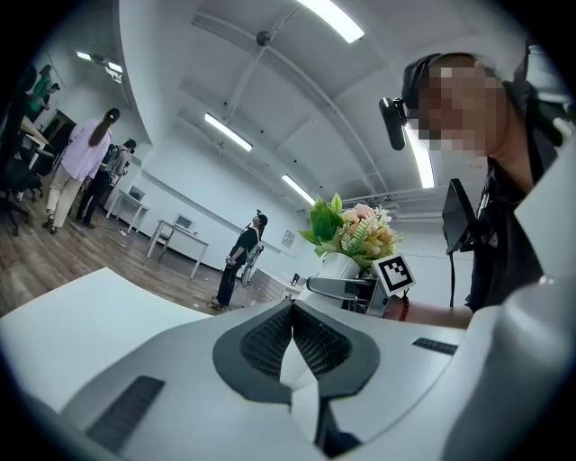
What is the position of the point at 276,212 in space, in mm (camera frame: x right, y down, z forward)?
(-454, -634, 4539)

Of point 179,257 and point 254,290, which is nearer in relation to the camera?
point 254,290

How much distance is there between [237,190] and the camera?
382.8 centimetres

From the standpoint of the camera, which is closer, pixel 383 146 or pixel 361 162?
pixel 383 146

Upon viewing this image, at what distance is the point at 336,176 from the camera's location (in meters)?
3.246

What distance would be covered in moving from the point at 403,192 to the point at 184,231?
412.5 centimetres

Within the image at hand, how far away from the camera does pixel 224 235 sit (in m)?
3.766

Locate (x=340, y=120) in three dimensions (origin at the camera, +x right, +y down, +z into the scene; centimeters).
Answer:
(88.3, -196.1, 192.1)

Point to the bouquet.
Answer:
[352, 230]

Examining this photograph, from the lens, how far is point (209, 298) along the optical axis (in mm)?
1797

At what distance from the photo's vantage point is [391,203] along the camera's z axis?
2.612 meters

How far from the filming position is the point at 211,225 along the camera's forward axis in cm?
355.4

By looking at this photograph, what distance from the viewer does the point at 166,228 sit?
9.050 ft

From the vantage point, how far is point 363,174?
100.58 inches

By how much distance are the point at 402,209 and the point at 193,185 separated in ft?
17.908

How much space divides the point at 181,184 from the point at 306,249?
173.81 inches

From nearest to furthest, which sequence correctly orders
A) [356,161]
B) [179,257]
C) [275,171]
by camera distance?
[356,161] < [179,257] < [275,171]

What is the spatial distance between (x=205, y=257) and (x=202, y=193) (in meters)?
1.825
